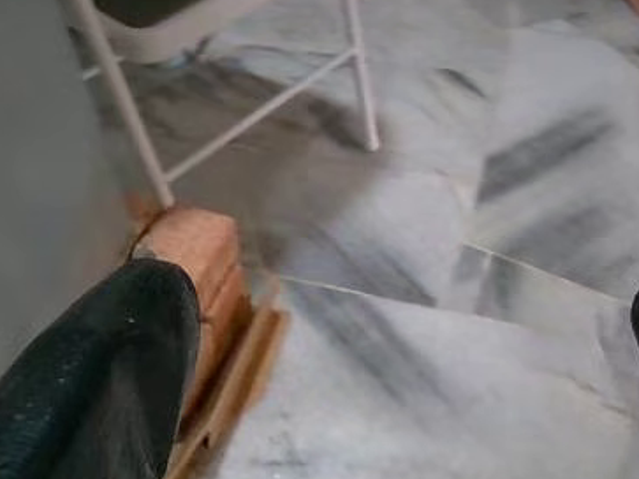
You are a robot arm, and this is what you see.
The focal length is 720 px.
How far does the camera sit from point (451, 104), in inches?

51.5 inches

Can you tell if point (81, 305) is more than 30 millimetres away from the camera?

yes

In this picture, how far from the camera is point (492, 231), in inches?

43.3 inches

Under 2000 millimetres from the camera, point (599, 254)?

yes

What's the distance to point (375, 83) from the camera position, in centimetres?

134.7 centimetres

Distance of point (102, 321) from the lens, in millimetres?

77 millimetres

